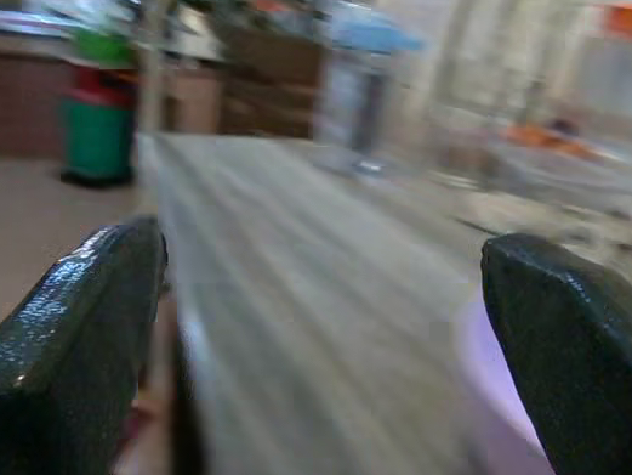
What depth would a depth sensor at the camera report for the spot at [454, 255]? The z-distance from the camera to the spot at [454, 255] is 423 millimeters.
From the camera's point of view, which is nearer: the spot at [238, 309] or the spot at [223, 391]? Depth-wise, of the spot at [238, 309] and the spot at [223, 391], the nearer is the spot at [223, 391].
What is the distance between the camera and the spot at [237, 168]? The range from the camera to the spot at [237, 168] is 549 millimeters.
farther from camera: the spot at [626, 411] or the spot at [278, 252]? In terms of distance to the camera, between the spot at [626, 411] and the spot at [278, 252] the larger belongs to the spot at [278, 252].
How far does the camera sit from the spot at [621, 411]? The spot at [621, 411] is at a depth of 64 millimeters.
